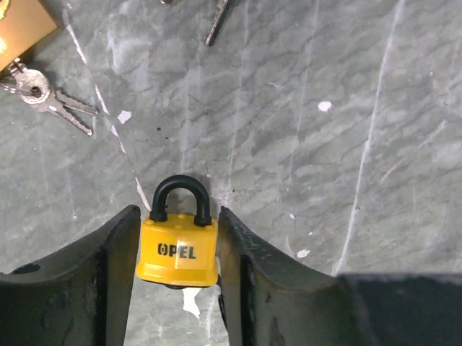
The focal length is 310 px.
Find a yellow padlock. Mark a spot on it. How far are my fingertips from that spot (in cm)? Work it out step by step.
Where the fingertips would meet: at (179, 211), depth ≈ 14.9 cm
Yellow padlock: at (178, 263), depth ≈ 17.7 cm
Ahead = object depth − fingertip depth = 17.7 − 14.9 = 2.8 cm
Right of the fingertips ≈ -0.2 cm
Down from the fingertips ≈ 3.3 cm
Straight-line distance = √(ahead² + right² + down²) = √(2.8² + (-0.2)² + 3.3²) = 4.3 cm
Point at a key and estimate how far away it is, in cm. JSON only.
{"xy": [212, 32], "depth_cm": 15.9}
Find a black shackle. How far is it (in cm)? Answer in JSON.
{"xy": [178, 182], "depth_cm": 18.2}
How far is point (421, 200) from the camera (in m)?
0.18
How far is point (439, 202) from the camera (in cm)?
18.5
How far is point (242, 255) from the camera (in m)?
0.09
